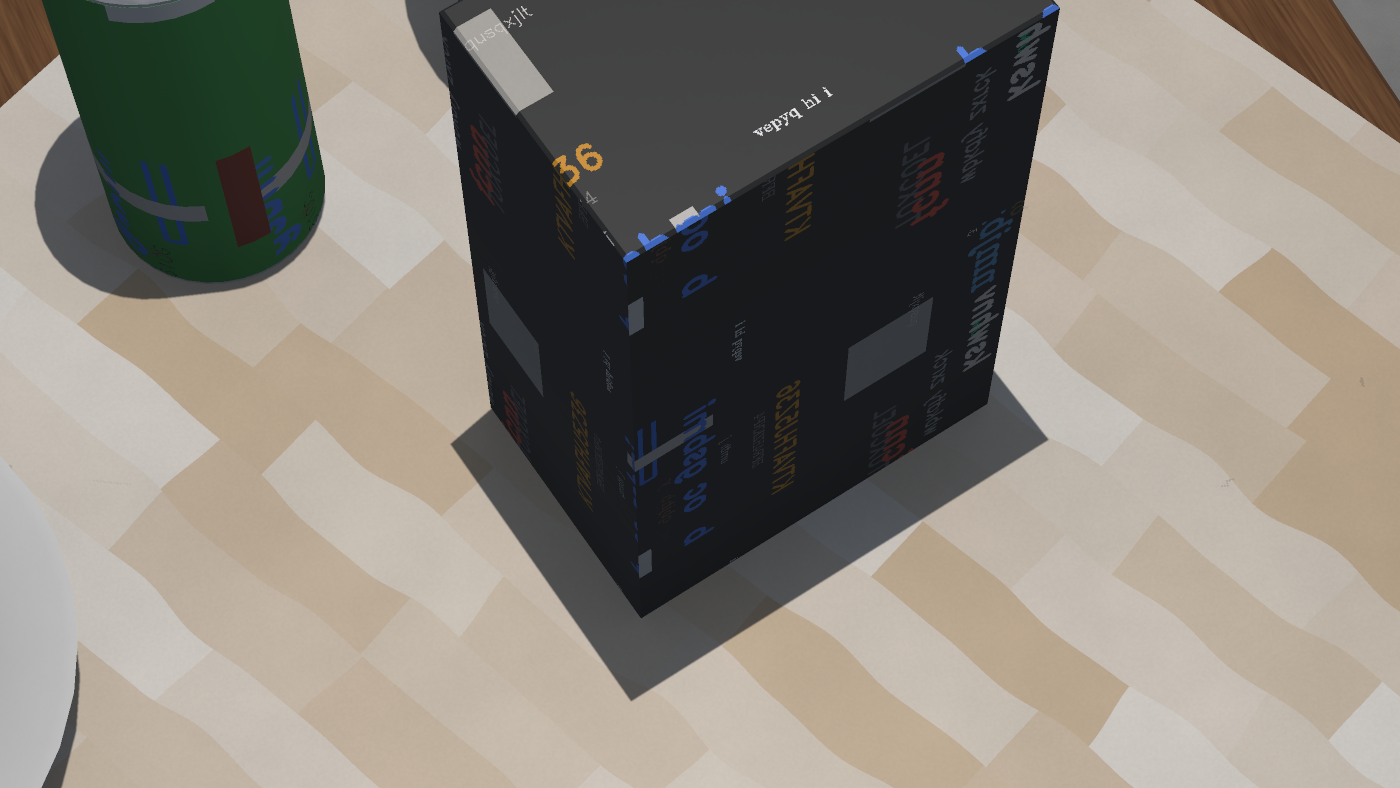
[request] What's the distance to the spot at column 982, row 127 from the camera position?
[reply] 659 mm.
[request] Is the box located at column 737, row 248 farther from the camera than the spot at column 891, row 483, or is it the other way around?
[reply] The spot at column 891, row 483.
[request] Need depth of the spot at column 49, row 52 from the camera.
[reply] 840 mm.
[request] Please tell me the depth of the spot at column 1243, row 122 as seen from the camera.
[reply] 830 mm.
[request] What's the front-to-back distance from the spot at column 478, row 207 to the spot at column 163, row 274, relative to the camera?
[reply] 118 mm.
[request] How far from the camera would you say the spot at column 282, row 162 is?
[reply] 773 mm.
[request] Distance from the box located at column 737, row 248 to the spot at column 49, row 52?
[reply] 275 mm.
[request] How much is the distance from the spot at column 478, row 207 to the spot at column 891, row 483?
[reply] 145 mm.
